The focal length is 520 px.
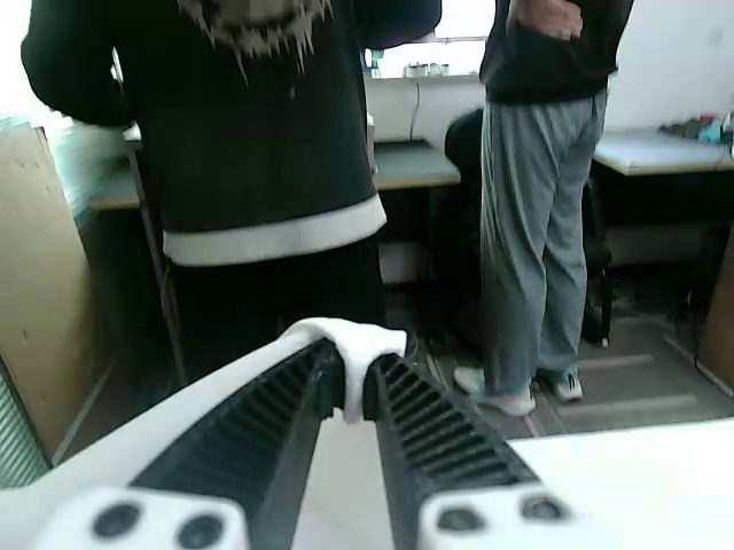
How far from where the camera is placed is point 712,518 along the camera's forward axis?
476 mm

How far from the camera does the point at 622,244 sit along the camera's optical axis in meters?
2.201

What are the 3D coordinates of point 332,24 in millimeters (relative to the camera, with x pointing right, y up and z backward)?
(-65, 355, -734)

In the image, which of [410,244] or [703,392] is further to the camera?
[410,244]

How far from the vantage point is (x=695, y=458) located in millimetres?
540

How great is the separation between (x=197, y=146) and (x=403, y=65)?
4.950 feet

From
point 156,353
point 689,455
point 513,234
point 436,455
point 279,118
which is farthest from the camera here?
point 156,353

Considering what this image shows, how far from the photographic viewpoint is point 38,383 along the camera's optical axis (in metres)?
1.275

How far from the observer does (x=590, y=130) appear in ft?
4.584

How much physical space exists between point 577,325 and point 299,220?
1.125 m

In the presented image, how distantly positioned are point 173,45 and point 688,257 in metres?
2.256

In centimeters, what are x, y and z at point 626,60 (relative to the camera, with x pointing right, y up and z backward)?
(102.3, 88.6, -213.5)

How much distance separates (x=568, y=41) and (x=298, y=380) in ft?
4.326

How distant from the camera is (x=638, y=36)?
210.0 cm

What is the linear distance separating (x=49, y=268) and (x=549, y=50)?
1417mm

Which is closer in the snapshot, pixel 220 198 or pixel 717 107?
pixel 220 198

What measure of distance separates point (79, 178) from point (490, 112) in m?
1.324

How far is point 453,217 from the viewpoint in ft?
6.367

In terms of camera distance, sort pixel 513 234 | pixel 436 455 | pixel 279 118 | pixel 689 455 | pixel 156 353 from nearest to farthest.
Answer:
pixel 436 455
pixel 689 455
pixel 279 118
pixel 513 234
pixel 156 353

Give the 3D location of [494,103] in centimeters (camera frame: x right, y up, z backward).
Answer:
(30.1, 44.3, -133.5)

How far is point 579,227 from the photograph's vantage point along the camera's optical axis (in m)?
1.546

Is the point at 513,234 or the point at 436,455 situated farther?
the point at 513,234

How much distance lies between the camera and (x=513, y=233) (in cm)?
143.7
